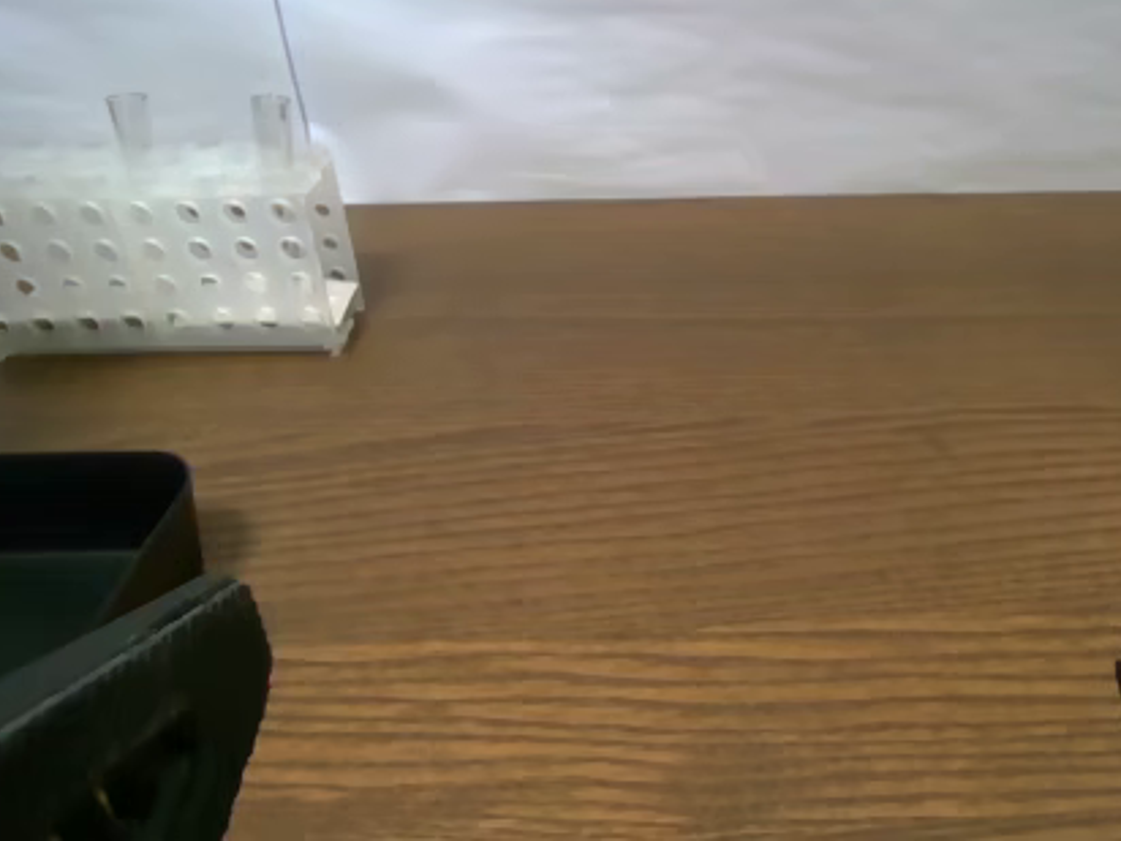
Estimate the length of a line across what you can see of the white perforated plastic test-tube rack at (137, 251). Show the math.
Physical span: about 12.7 cm
Edges: (134, 96), (141, 349)
Span in the image = sqrt((141 - 134)^2 + (349 - 96)^2) = 253 px
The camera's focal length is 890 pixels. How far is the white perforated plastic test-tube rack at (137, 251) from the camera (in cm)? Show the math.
Distance from the camera = focal length * physical span / span in the image = 890 * 12.7 / 253 = 44.7 cm
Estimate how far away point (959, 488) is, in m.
0.38
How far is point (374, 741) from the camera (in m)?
0.27
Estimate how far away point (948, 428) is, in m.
0.41
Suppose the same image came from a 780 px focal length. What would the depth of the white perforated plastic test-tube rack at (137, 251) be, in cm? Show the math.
Distance from the camera = focal length * physical span / span in the image = 780 * 12.7 / 253 = 39.2 cm
